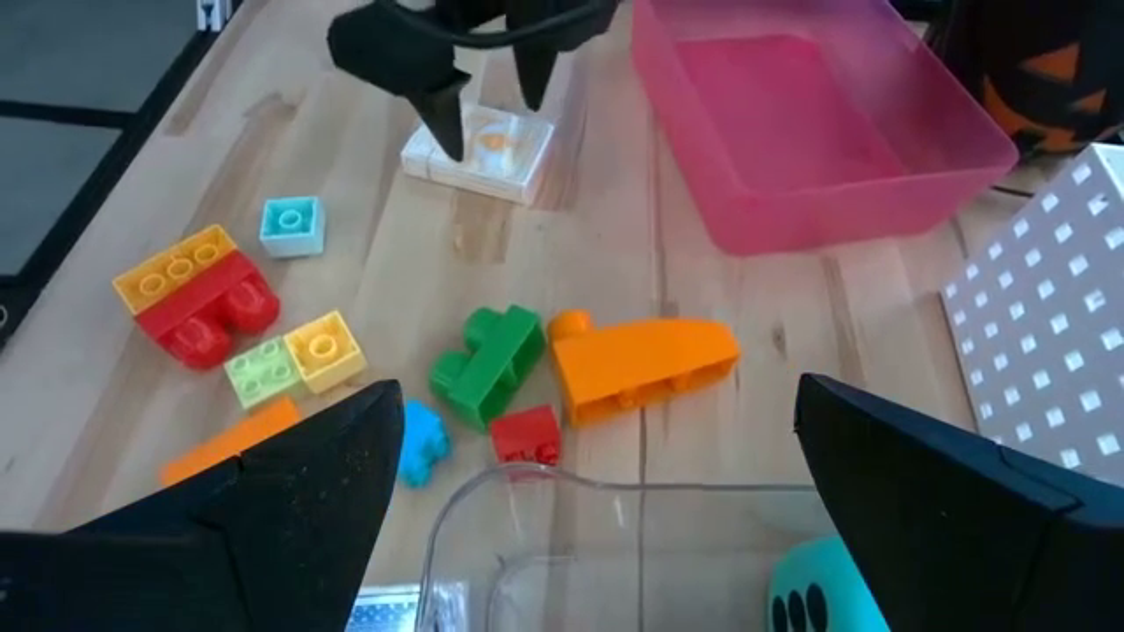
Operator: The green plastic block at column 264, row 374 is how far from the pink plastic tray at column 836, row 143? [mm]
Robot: 428 mm
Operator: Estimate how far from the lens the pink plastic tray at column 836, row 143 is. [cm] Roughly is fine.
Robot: 44 cm
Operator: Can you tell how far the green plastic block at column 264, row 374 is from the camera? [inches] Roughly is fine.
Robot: 12 in
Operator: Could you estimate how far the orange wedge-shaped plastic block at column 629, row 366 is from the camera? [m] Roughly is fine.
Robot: 0.30 m
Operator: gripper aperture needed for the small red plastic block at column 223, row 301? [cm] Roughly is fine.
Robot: 4 cm
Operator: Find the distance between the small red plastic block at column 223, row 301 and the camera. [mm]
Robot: 316 mm
